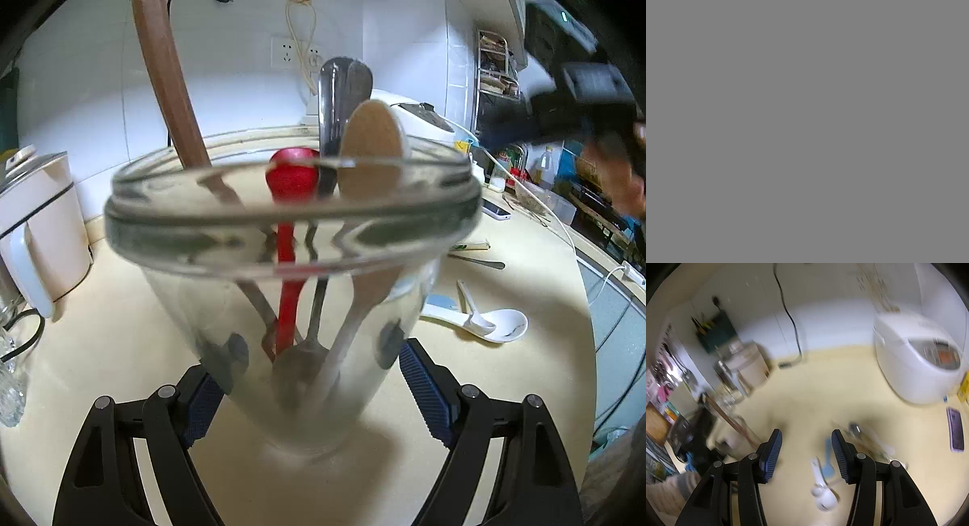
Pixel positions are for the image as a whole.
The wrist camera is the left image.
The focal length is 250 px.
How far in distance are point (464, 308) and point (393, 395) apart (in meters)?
0.126

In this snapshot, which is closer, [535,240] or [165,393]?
[165,393]

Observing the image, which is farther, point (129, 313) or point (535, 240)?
point (535, 240)

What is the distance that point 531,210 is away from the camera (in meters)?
0.467

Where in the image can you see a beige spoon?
(370, 162)

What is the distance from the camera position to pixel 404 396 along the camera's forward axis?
155 millimetres

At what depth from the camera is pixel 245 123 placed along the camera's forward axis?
18.70 inches

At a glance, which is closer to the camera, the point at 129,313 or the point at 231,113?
the point at 129,313

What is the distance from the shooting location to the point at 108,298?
227 mm

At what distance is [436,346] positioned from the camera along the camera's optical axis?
7.49 inches

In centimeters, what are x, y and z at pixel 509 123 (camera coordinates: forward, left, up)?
(11.8, -13.8, 11.0)

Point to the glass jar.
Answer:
(291, 250)

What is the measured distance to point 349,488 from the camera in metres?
0.106

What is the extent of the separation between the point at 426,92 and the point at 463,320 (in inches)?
25.58

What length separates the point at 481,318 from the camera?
0.643 ft

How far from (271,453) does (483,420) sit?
12.4cm

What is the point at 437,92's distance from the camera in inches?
19.42

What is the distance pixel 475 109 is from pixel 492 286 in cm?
69.9

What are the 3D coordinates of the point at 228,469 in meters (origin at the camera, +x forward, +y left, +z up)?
(0.111, 0.055, -0.118)
